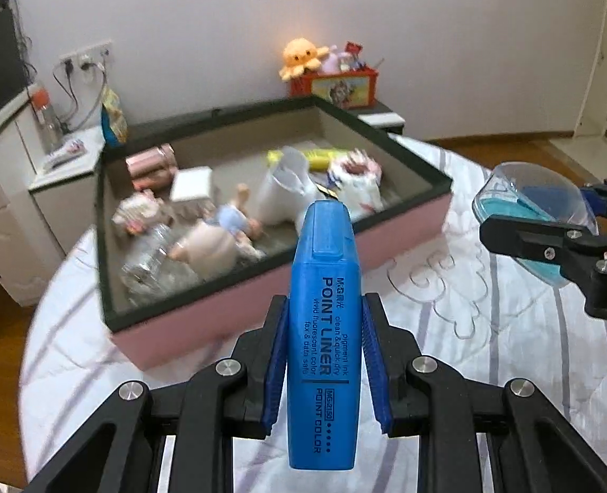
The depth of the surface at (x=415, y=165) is 28.0 centimeters.
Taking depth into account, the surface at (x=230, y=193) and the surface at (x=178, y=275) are 11.7 centimeters apart.
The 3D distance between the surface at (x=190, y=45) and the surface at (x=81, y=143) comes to 56.2 centimeters.
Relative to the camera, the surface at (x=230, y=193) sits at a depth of 32.3 centimeters.
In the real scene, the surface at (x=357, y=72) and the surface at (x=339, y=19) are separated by 29.8 centimeters, point to point.
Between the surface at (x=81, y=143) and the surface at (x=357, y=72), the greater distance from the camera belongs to the surface at (x=357, y=72).
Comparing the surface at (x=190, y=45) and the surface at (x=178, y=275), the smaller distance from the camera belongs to the surface at (x=178, y=275).
